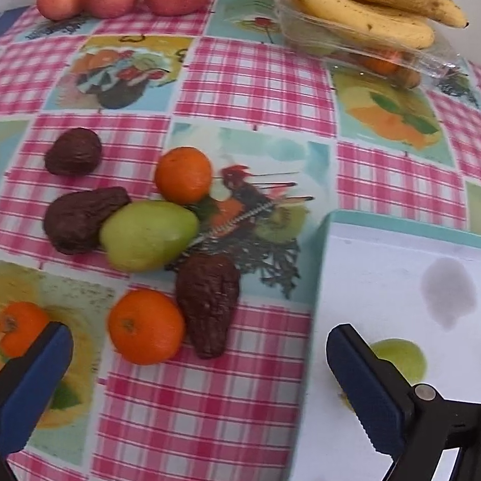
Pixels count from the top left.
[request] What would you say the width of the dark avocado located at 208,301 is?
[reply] 0.03 meters
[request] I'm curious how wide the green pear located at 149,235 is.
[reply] 0.05 meters
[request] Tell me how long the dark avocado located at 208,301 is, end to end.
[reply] 0.05 meters
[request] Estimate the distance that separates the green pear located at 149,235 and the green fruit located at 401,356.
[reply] 0.14 meters
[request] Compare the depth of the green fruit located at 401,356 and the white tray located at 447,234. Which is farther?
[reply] the white tray
